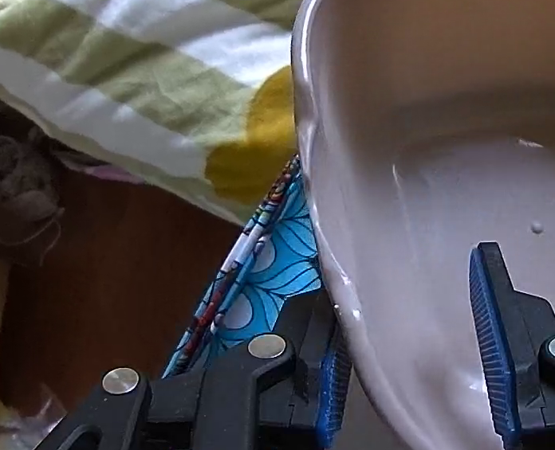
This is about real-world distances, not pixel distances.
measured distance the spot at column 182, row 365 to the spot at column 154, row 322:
78.3 centimeters.
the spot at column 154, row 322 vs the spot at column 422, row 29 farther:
The spot at column 154, row 322.
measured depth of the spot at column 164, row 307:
91.3 centimeters.
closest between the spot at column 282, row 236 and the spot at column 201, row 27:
The spot at column 282, row 236.
